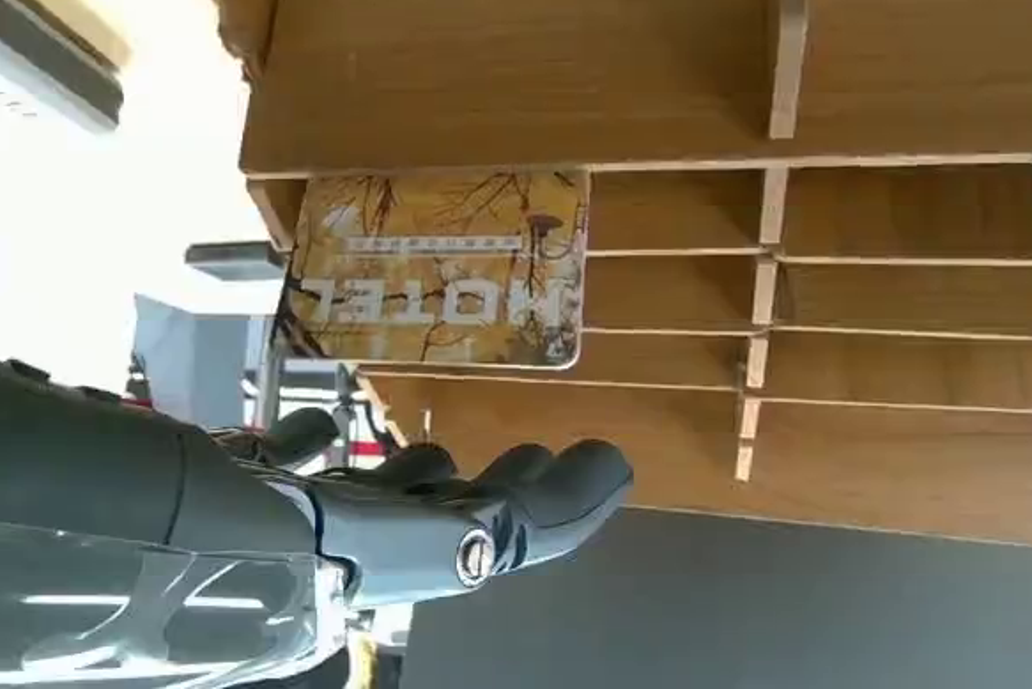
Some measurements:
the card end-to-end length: 5.2cm
